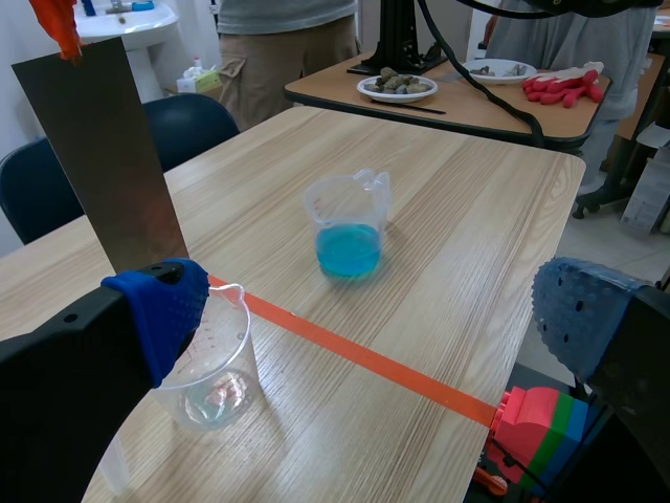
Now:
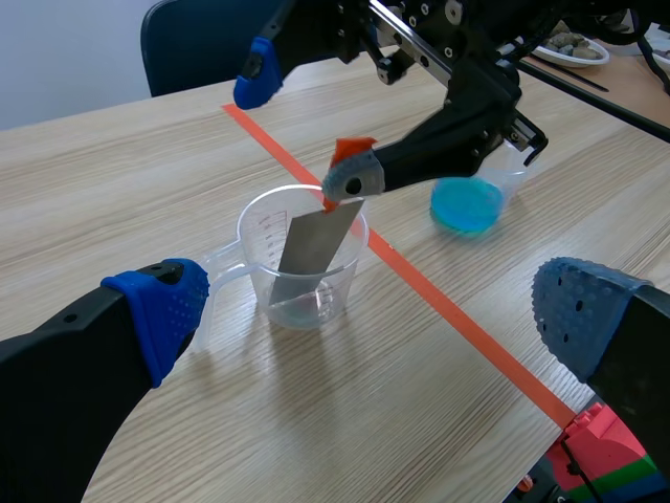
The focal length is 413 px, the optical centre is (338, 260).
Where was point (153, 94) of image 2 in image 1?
[25, 242]
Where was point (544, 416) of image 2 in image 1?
[470, 421]
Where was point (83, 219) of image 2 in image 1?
out of view
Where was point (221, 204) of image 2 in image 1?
hidden
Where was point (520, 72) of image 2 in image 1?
[370, 118]
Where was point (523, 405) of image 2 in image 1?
[449, 417]
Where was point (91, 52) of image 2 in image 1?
out of view
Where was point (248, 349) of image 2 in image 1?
[174, 469]
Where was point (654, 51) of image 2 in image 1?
[471, 72]
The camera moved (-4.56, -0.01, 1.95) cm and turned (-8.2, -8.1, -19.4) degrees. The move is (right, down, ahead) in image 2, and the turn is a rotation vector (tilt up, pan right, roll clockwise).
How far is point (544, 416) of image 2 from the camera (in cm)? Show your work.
In image 1: (470, 421)
Lens distortion: small
Corrected for the turn = (470, 421) rotated by (8.2, 8.1, 19.4) degrees = (475, 406)
Disparity in x = 475 - 544 = -69 px
Pixels from centre = 475 - 338 = 137 px
Depth = (focal length * move right - pixels from centre * move ahead) / disparity = (413 * (-4.56) - 137 * 1.95) / (-69) = (-1883.28 - 267.15) / (-69) = -2150.43 / (-69) = 31.2 cm
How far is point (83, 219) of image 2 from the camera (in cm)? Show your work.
In image 1: out of view, so can't triangulate
Estimated depth ≈ 39.6 cm
